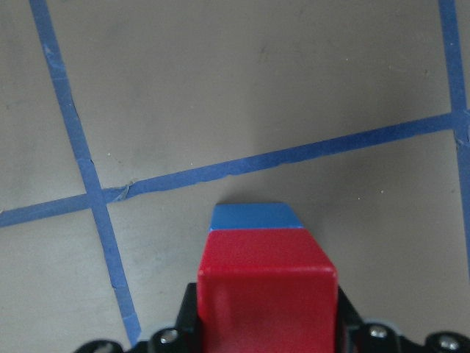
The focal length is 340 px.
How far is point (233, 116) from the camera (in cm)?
21.3
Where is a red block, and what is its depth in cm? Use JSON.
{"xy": [268, 295], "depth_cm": 12.4}
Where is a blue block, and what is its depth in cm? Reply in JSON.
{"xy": [255, 216], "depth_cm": 19.1}
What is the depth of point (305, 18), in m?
0.204
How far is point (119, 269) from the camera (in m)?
0.228
